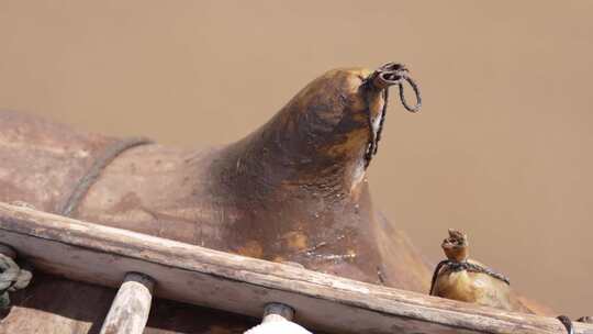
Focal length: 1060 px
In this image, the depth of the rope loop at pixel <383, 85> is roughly 137 cm.
